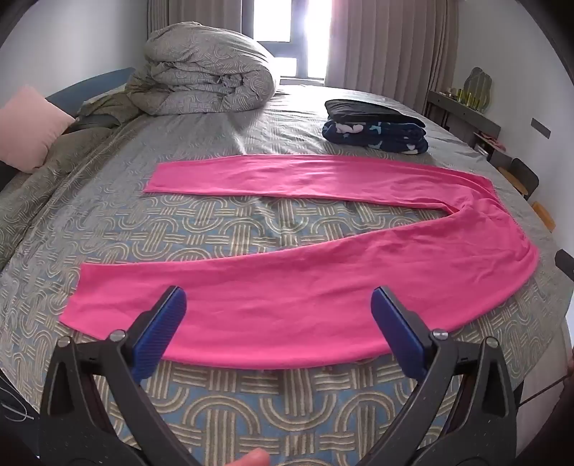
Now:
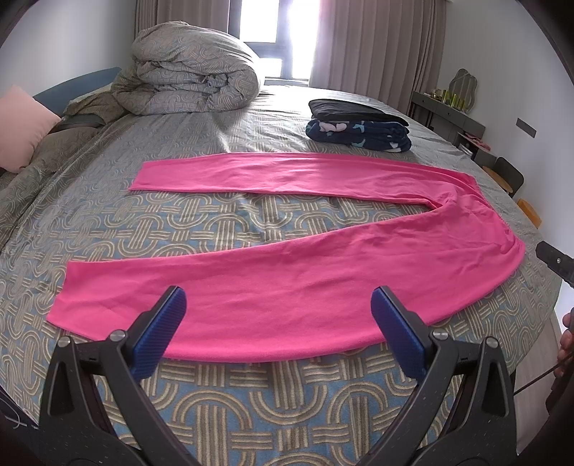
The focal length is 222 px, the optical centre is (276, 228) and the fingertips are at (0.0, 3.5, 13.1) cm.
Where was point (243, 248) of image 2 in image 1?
[258, 253]
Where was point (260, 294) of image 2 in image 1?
[273, 301]
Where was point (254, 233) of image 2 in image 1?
[270, 238]
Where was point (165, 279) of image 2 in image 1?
[178, 284]
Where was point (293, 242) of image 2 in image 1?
[309, 248]
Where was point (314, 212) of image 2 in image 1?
[330, 217]
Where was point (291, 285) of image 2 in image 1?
[305, 292]
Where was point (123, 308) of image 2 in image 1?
[135, 312]
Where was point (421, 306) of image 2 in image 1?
[434, 316]
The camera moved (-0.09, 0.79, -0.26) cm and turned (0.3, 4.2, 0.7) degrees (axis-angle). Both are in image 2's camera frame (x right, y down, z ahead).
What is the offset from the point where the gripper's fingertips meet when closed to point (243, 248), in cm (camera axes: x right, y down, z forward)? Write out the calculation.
Same point in image 1: (258, 253)
Lens distortion: small
With the camera's turn undone = (258, 253) rotated by (-0.3, -4.2, -0.7) degrees = (242, 255)
Disparity in y = 255 - 248 = 7 px, too small to triangulate
Depth ~ 25.1 cm
Right of the camera = (x - centre x) * depth / focal length = (243 - 276) * 25.1 / 222 = -3.7 cm
Down from the camera = (y - centre y) * depth / focal length = (248 - 228) * 25.1 / 222 = 2.3 cm
From the fingertips = (right, down, depth) - fingertips = (-3.7, 2.3, 25.1) - (0.0, 3.5, 13.1) = (-3.7, -1.2, 12.0) cm
Between the fingers? no
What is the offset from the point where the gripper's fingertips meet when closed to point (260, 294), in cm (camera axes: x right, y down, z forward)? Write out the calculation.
Same point in image 1: (273, 301)
Lens distortion: small
With the camera's turn undone = (273, 301) rotated by (-0.3, -4.2, -0.7) degrees = (258, 303)
Disparity in y = 303 - 294 = 9 px, too small to triangulate
Depth ~ 21.2 cm
Right of the camera ~ -1.6 cm
Down from the camera ~ 6.5 cm
From the fingertips = (right, down, depth) - fingertips = (-1.6, 6.5, 21.2) - (0.0, 3.5, 13.1) = (-1.6, 3.0, 8.1) cm
Between the fingers? no
